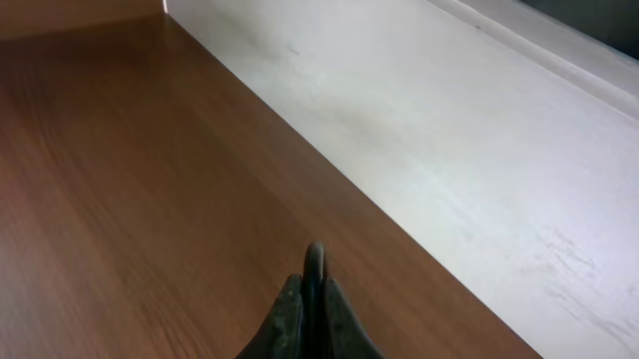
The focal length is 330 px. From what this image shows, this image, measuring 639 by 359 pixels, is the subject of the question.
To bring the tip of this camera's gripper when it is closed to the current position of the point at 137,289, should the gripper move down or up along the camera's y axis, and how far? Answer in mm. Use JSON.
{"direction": "down", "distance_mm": 125}

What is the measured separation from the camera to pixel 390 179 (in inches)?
23.37

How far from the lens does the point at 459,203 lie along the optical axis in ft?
1.676

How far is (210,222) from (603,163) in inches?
21.32

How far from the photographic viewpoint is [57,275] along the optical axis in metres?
0.449

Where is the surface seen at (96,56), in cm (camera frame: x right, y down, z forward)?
(-51.8, -28.7, 75.4)

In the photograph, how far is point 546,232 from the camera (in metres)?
0.431

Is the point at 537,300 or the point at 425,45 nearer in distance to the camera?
the point at 425,45

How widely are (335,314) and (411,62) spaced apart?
45.8 cm

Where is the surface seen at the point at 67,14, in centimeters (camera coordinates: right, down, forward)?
(-59.9, -39.4, 77.1)

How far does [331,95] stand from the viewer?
606 millimetres

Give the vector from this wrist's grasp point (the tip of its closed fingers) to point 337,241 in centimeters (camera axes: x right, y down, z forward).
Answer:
(3.8, 7.9, 48.6)

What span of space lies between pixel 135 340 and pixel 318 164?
434 millimetres

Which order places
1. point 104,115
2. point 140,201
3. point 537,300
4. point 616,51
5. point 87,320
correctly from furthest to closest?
point 104,115
point 140,201
point 537,300
point 87,320
point 616,51

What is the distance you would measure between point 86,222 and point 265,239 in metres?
0.281

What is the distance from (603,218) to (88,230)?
2.301 ft

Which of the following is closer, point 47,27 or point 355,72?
point 355,72

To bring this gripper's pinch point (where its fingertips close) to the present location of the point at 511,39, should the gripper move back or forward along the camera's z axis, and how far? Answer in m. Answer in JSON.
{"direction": "forward", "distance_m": 0.271}

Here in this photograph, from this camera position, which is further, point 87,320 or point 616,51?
point 87,320

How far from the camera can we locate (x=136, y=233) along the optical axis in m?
0.511

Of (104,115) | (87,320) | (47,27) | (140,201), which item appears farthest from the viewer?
(47,27)

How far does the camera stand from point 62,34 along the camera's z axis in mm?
778

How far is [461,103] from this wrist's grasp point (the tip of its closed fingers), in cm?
41.7

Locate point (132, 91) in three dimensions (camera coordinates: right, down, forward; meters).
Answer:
(-0.405, -0.191, 0.707)

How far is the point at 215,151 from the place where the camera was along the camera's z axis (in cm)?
65.2

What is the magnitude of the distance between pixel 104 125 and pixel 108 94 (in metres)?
0.097

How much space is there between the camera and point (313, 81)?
0.627m
